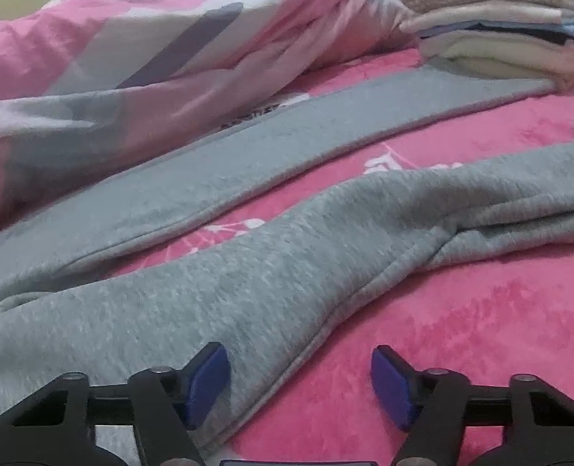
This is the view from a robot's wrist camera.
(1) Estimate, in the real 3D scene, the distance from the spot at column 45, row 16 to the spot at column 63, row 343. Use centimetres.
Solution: around 41.0 cm
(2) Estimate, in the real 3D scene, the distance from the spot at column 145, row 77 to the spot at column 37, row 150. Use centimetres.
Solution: around 15.6 cm
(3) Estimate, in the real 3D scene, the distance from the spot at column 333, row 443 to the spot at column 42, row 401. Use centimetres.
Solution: around 10.5 cm
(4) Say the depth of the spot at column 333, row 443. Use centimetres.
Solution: around 13.7 cm
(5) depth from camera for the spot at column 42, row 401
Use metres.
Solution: around 0.080 m
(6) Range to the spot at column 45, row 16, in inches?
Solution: around 14.4 in
